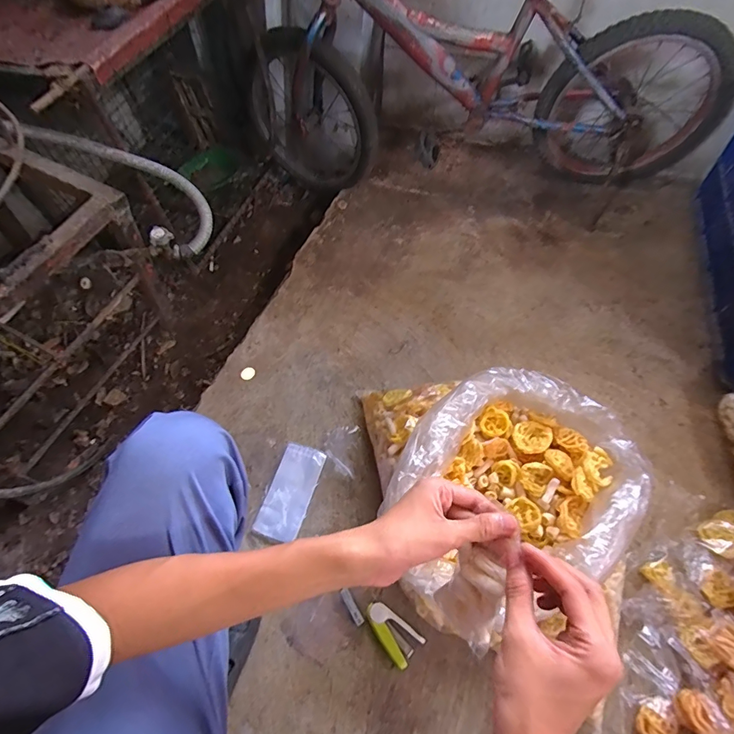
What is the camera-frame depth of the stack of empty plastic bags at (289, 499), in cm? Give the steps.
Edge pixels: (310, 447), (270, 541)
True size parallel to the image plane ≈ 17.1 cm
Size in the image = √((310 - 270)² + (541 - 447)²) = 102 px
Focal length ≈ 420 px
Distance = focal length · true size / size in the image = 420 · 17.1 / 102 = 70.4 cm
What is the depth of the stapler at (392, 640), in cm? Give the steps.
Edge pixels: (366, 611), (413, 652)
True size parallel to the image plane ≈ 8.9 cm
Size in the image = √((413 - 366)² + (652 - 611)²) = 62 px
Distance = focal length · true size / size in the image = 420 · 8.9 / 62 = 60.3 cm
